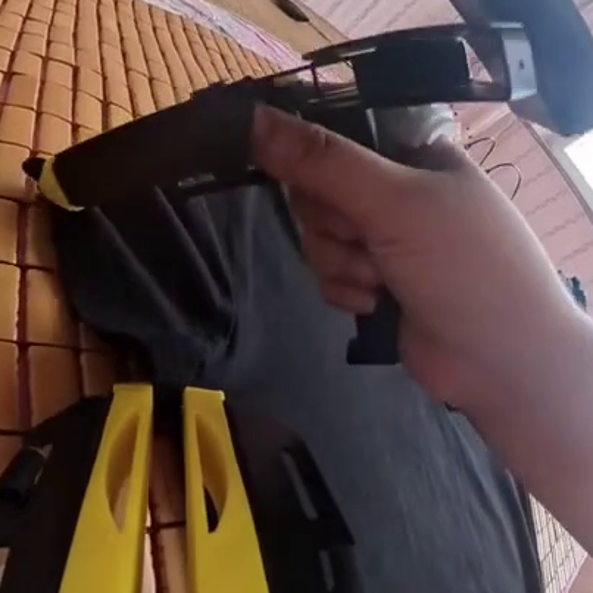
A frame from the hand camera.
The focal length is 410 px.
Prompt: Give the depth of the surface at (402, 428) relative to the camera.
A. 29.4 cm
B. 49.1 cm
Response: A

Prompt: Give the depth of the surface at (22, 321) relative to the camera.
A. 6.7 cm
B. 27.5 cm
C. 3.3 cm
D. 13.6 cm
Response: D

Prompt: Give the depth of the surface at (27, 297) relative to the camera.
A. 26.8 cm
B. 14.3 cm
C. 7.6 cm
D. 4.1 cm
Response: B

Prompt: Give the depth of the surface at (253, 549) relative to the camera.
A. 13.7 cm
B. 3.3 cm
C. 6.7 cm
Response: C

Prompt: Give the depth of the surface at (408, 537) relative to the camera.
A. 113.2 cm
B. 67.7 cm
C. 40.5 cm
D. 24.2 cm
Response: D

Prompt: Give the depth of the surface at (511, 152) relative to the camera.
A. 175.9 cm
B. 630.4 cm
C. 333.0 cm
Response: A

